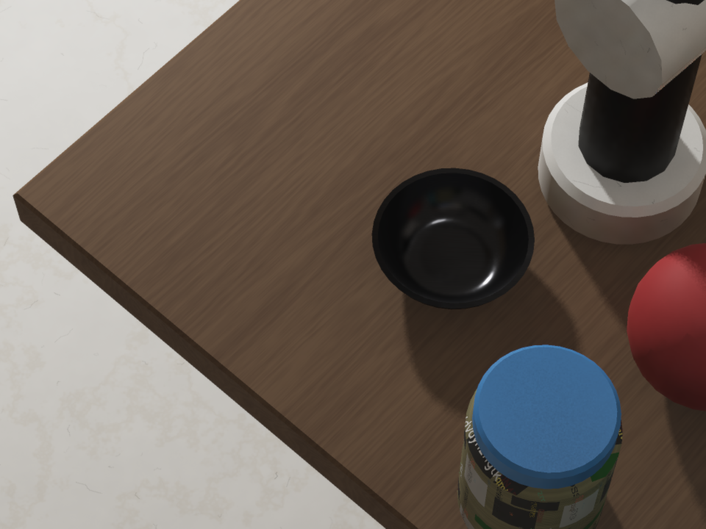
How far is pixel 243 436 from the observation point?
1.648 m

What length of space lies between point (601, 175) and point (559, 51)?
0.108 metres

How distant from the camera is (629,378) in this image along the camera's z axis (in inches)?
36.98

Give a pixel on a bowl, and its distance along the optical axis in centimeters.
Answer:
[453,238], 97.4 centimeters

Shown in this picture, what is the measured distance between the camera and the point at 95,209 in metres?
0.987

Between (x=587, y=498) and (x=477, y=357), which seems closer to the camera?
(x=587, y=498)

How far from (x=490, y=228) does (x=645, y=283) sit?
0.102m

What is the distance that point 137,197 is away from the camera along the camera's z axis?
991mm

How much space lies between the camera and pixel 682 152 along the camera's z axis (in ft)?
3.157

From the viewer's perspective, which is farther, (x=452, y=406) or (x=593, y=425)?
(x=452, y=406)

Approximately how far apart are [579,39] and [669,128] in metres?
0.081

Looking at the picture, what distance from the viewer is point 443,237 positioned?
3.195ft

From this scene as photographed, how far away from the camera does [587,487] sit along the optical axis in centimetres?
82.2

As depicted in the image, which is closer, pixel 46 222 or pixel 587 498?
pixel 587 498

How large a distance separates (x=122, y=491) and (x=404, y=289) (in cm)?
74.4

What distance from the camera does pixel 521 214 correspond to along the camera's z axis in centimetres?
95.9

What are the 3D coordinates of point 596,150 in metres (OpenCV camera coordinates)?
(0.120, -0.056, 0.944)

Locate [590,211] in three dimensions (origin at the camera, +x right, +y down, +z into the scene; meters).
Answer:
(0.119, -0.026, 0.953)
